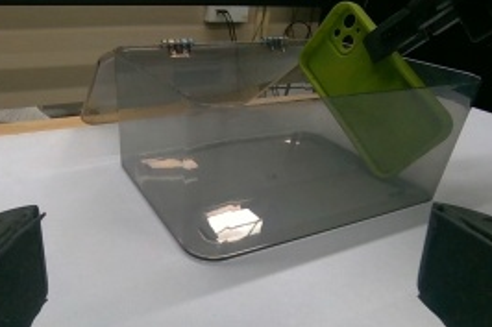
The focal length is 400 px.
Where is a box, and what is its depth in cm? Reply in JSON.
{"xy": [250, 172], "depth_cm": 22.2}
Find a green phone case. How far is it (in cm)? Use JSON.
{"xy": [394, 119], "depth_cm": 25.2}
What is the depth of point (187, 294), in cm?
22.1
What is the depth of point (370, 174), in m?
0.269
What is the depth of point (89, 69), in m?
1.407
